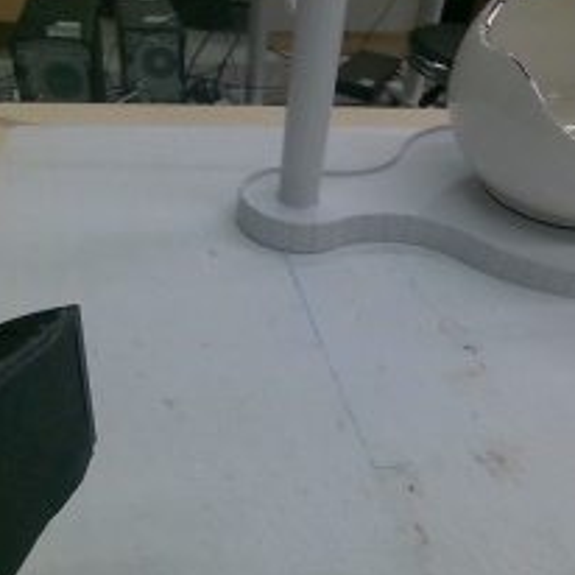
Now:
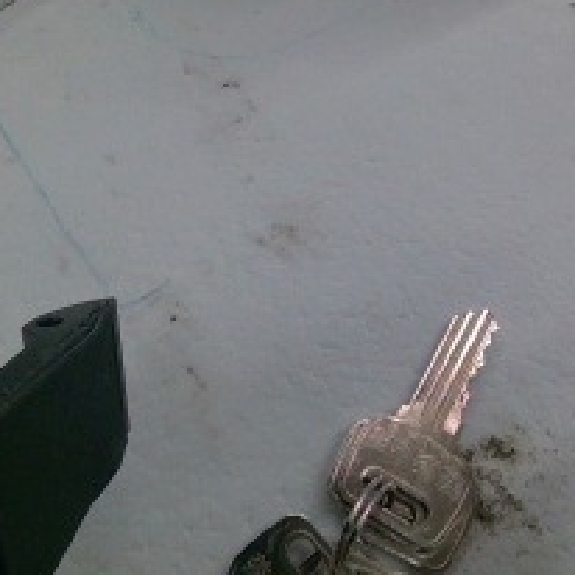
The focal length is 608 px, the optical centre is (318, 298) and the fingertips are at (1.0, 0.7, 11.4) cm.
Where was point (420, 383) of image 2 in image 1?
out of view
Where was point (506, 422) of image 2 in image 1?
out of view
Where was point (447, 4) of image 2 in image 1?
out of view
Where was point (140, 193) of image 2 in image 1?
[399, 397]
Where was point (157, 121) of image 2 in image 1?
[417, 355]
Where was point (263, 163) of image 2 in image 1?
[487, 408]
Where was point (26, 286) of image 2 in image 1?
[313, 428]
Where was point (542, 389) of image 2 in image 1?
out of view
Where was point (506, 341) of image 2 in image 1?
out of view
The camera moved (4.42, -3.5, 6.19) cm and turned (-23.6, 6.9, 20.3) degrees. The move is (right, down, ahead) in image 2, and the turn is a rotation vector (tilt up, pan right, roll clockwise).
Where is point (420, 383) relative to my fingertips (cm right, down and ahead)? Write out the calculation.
Same point in image 1: out of view, so can't triangulate
Estimated depth ≈ 13.2 cm
Right of the camera = (x − centre x) × depth ÷ focal length = (420 − 318) × 13.2 ÷ 608 = 2.2 cm
Down from the camera = (y − centre y) × depth ÷ focal length = (383 − 298) × 13.2 ÷ 608 = 1.8 cm
From the fingertips = (right, down, depth) − fingertips = (2.2, 1.8, 13.2) − (1.0, 0.7, 11.4) = (1.2, 1.1, 1.8) cm
Is that point where the fingertips would close? maybe
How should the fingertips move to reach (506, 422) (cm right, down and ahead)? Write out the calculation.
Same point in image 1: out of view, so can't triangulate
Estimated depth ≈ 12.9 cm
Right of the camera = (x − centre x) × depth ÷ focal length = (506 − 318) × 12.9 ÷ 608 = 4.0 cm
Down from the camera = (y − centre y) × depth ÷ focal length = (422 − 298) × 12.9 ÷ 608 = 2.6 cm
From the fingertips = (right, down, depth) − fingertips = (4.0, 2.6, 12.9) − (1.0, 0.7, 11.4) = (3.0, 1.9, 1.5) cm
Is that point where the fingertips would close? no
